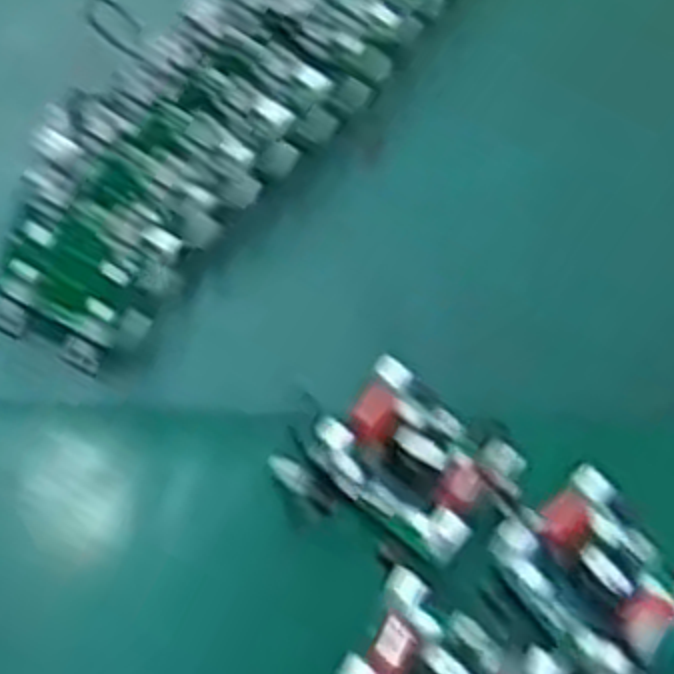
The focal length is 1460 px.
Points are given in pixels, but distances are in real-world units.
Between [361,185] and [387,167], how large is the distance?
0.075 ft

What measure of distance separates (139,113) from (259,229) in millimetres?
109

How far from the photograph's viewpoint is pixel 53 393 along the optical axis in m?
0.80

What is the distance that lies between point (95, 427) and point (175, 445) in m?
0.04

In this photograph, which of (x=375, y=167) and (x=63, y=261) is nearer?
(x=63, y=261)

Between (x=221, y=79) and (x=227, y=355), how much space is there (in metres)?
0.16

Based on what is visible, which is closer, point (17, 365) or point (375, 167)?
point (17, 365)

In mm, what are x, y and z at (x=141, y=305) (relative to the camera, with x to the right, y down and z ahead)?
(-110, -18, 814)

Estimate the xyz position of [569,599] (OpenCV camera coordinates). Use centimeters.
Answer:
(11.7, 13.2, 76.8)

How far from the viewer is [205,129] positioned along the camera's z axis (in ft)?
2.72

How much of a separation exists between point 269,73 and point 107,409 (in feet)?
0.71

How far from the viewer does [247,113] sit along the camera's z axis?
32.97 inches

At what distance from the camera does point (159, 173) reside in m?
0.81

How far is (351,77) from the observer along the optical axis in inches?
35.92

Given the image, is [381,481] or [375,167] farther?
[375,167]

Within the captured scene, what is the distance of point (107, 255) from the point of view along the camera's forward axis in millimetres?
791

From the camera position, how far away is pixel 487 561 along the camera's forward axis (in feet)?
2.58

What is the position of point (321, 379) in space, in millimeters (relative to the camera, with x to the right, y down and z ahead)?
(-9, 23, 812)

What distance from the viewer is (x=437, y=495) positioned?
780mm

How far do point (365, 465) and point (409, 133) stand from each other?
0.794 feet

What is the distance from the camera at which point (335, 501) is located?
79.3 centimetres
